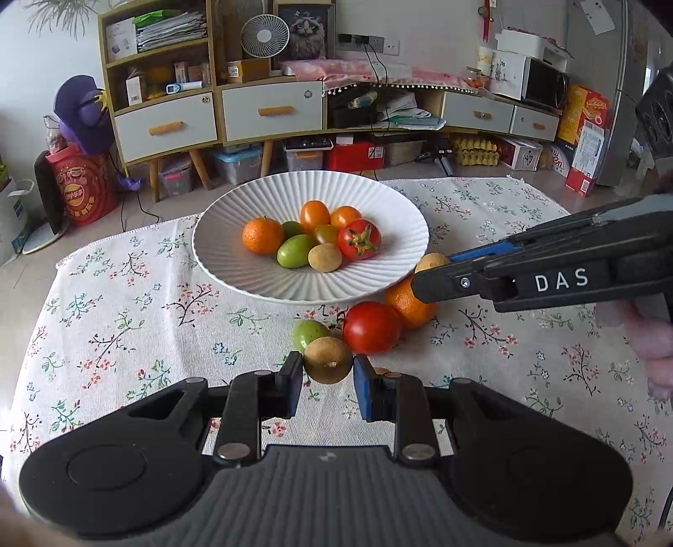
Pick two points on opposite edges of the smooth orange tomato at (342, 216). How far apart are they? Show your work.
Real span: about 2.8 cm
Edge pixels: (330, 223), (356, 209)
Span in the image = sqrt((356 - 330)^2 + (223 - 209)^2) = 30 px
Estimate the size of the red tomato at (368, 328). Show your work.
Real span: about 4.0 cm
Edge pixels: (343, 328), (401, 328)
Span in the image = 401 - 343 = 58 px
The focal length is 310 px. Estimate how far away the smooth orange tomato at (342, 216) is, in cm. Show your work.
Depth = focal length * real span / span in the image = 310 * 2.8 / 30 = 28.9 cm
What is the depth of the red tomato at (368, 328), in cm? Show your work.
Depth = focal length * real span / span in the image = 310 * 4.0 / 58 = 21.4 cm
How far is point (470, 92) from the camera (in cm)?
108.5
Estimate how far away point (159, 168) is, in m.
1.000
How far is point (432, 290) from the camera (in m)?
0.152
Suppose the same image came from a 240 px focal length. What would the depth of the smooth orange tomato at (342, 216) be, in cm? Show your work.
Depth = focal length * real span / span in the image = 240 * 2.8 / 30 = 22.4 cm
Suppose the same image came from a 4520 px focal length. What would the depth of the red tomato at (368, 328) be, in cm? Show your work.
Depth = focal length * real span / span in the image = 4520 * 4.0 / 58 = 311.7 cm
